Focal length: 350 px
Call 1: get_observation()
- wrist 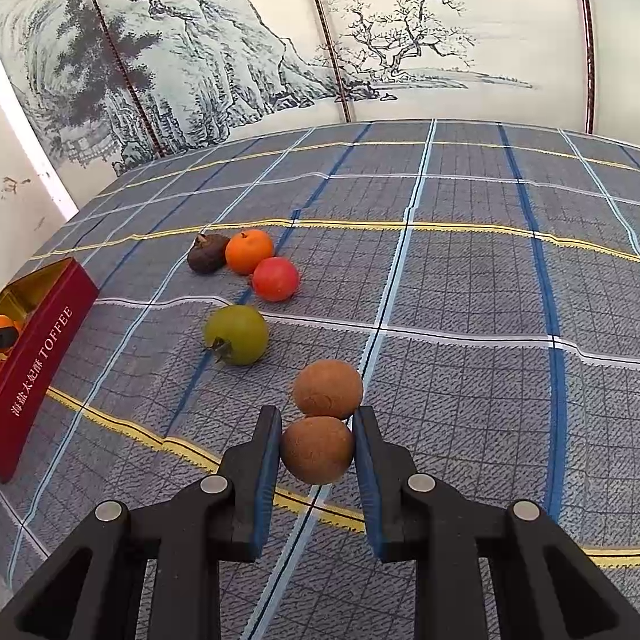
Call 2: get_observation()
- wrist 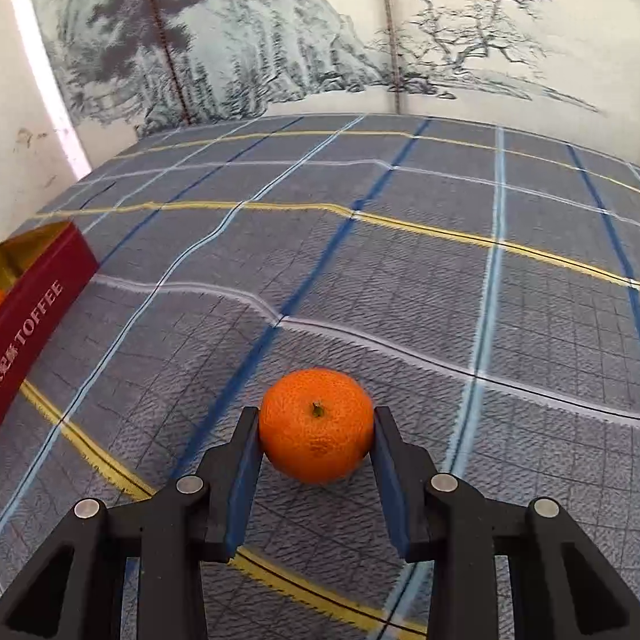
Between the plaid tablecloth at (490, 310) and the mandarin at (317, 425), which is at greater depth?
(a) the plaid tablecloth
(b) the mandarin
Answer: a
